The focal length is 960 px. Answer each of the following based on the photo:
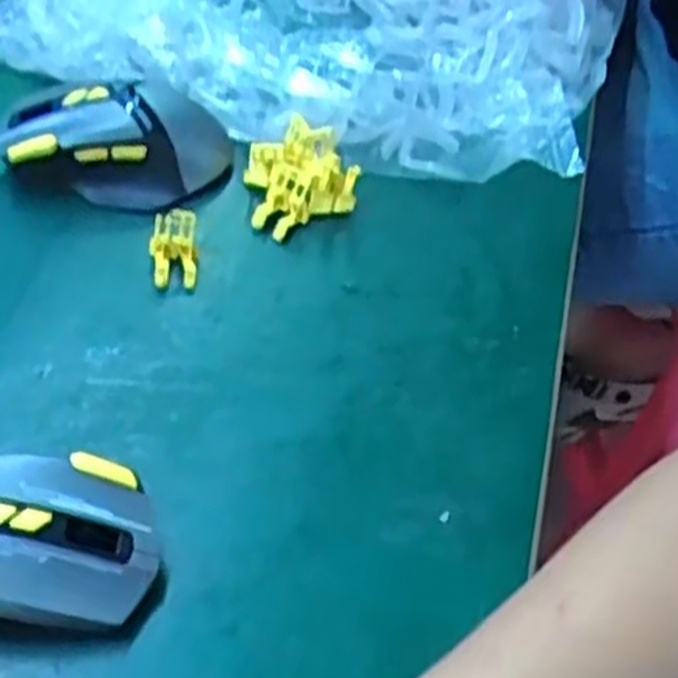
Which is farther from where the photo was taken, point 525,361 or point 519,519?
point 525,361

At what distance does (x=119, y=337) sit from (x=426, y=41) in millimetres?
298

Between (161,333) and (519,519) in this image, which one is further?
(161,333)

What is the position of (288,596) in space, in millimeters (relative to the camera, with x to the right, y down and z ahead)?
(-20, 100, 371)

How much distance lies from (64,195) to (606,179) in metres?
0.412

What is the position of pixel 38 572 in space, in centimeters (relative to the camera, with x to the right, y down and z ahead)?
(-10.6, 8.2, 33.6)

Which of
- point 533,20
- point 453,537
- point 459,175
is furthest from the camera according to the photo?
point 533,20

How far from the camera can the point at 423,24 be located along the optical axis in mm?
627

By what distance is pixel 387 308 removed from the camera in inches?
18.71

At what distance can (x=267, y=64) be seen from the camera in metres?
0.566

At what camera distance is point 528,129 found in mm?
522

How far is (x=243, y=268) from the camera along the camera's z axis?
48.0 centimetres

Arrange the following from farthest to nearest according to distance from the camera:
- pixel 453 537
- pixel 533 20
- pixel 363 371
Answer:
pixel 533 20
pixel 363 371
pixel 453 537

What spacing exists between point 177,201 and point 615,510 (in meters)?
0.269

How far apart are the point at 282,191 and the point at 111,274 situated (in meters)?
0.101

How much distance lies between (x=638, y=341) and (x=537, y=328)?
22.76 inches

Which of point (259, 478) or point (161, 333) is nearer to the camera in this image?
point (259, 478)

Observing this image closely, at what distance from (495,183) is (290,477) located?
0.683 feet

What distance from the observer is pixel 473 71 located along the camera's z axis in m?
0.586

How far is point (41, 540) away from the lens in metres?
0.339

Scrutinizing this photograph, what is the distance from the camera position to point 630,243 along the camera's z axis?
0.747 meters

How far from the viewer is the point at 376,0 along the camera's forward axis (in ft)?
2.108

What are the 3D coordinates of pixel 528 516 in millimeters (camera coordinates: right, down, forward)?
(80, 75, 408)
